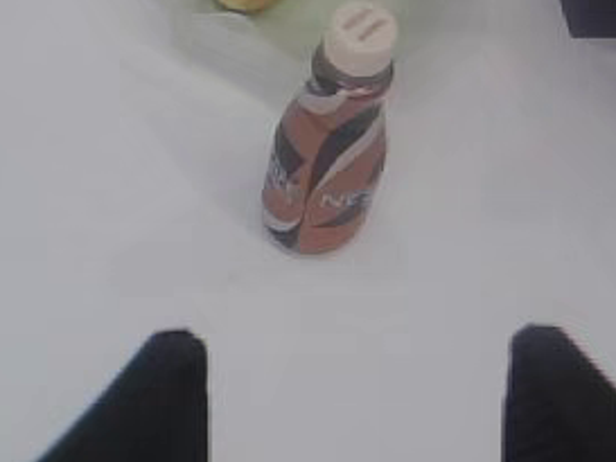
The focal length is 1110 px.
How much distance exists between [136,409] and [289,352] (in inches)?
18.75

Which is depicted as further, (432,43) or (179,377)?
(432,43)

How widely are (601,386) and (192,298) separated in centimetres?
48.7

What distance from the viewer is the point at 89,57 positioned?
2.121 feet

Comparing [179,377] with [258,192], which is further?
[258,192]

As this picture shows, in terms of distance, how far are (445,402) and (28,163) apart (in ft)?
0.839

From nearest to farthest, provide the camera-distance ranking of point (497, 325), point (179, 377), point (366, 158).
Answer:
point (179, 377) → point (366, 158) → point (497, 325)

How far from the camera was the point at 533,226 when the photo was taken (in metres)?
0.632

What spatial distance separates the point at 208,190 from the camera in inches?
24.18

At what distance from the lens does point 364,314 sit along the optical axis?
59.0 centimetres

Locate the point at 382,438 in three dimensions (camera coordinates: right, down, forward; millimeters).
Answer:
(37, 101, 559)

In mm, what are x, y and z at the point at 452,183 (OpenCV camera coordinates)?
(83, -27, 638)

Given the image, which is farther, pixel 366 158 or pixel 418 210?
pixel 418 210

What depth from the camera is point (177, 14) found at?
0.660m

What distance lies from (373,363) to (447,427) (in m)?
0.048

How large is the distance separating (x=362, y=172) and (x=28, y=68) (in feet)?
0.727

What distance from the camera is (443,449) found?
56.0cm

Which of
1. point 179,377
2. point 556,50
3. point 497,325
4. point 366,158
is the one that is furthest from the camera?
point 556,50

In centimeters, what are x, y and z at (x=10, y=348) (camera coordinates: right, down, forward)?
(-14.5, 5.6, 55.6)

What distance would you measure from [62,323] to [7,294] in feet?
0.104

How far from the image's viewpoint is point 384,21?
0.477m

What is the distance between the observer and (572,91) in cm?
68.4

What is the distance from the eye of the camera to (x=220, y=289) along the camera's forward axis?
23.08 inches
